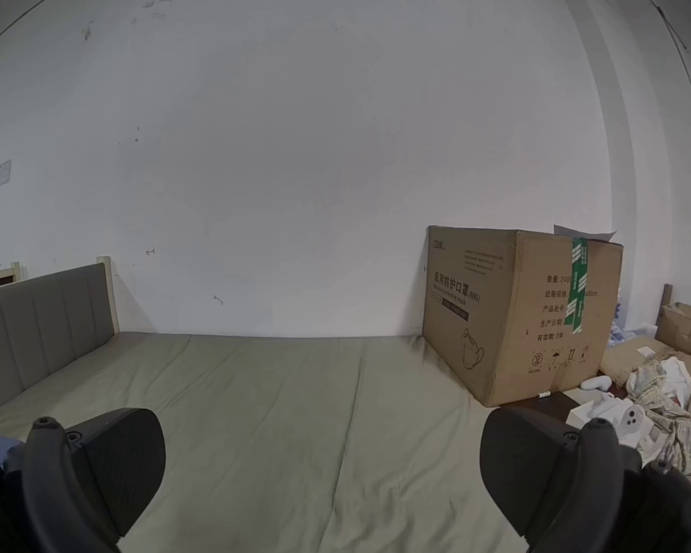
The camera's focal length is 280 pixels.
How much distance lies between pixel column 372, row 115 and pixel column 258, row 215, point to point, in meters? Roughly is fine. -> Roughly 0.65 m.
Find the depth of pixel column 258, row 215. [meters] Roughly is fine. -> I'd say 1.12 m.
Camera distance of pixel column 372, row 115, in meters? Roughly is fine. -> Estimated at 1.10 m.
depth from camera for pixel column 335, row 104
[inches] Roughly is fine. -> The camera is 42 in from pixel column 335, row 104.
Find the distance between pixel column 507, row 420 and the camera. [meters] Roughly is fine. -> Its depth is about 0.08 m.
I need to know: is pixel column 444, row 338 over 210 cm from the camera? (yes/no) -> no
